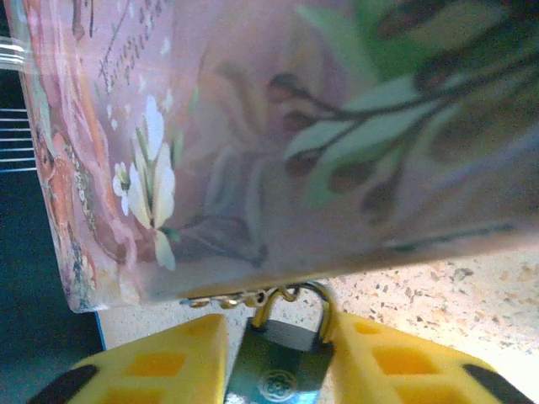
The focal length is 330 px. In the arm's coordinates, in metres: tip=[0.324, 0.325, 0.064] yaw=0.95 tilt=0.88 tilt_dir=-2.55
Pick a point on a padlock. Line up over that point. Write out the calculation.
Padlock: pixel (283, 359)
Spot straight below the gripper: (378, 277)
Error right in the picture ≈ 0.012 m (as if seen from straight overhead; perspective puts the point's pixel left of the landing spot)
Error up in the picture ≈ 0.000 m
Picture right, in the arm's axes = (cos(yaw), sin(yaw)) = (cos(0.95), sin(0.95)) = (0.582, 0.813)
Picture up, in the arm's axes = (-sin(yaw), cos(yaw)) = (-0.813, 0.582)
Move = error right * picture right + error up * picture up = 0.012 * (0.582, 0.813) + 0.000 * (-0.813, 0.582) = (0.007, 0.010) m
New position = tip + move = (0.324, 0.325) + (0.007, 0.010) = (0.331, 0.335) m
Length of the move = sqrt(0.007^2 + 0.010^2) = 0.012 m
Lined up already (within 0.02 m)? 0.012 < 0.02, so yes
